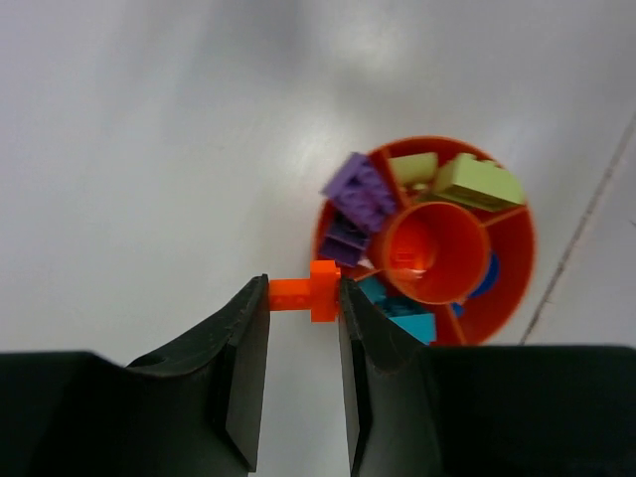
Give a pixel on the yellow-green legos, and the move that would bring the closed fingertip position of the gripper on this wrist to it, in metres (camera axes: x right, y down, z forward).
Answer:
(479, 181), offset (0.106, -0.055, 0.094)

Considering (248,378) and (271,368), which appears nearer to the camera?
(248,378)

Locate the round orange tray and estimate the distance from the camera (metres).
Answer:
(526, 238), 0.263 metres

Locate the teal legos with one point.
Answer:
(411, 324)

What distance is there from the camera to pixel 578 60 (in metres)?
0.341

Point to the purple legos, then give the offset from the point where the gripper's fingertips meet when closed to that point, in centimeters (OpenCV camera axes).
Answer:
(359, 190), offset (2.9, -4.8, 8.5)

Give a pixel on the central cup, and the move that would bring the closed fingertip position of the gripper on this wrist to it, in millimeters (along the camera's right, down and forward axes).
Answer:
[433,250], offset (97, -9, 166)

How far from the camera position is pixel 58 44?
334 millimetres

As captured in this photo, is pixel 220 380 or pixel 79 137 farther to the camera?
pixel 79 137

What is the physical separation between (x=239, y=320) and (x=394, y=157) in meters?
0.200

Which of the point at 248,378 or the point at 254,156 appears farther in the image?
the point at 254,156

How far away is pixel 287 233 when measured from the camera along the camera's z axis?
0.345 m

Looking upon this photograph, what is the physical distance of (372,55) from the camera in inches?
13.32

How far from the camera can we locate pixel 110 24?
334mm

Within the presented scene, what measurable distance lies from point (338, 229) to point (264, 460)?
0.232m

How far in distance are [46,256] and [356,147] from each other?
292 millimetres

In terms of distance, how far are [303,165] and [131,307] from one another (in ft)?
0.652

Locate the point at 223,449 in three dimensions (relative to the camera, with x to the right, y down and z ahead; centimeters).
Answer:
(-1.9, 4.0, 7.3)

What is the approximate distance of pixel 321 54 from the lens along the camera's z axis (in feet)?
1.108

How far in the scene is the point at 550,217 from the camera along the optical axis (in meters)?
0.346

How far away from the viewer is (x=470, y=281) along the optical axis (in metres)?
0.236

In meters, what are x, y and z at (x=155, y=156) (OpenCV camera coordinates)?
(-0.146, -0.072, 0.340)
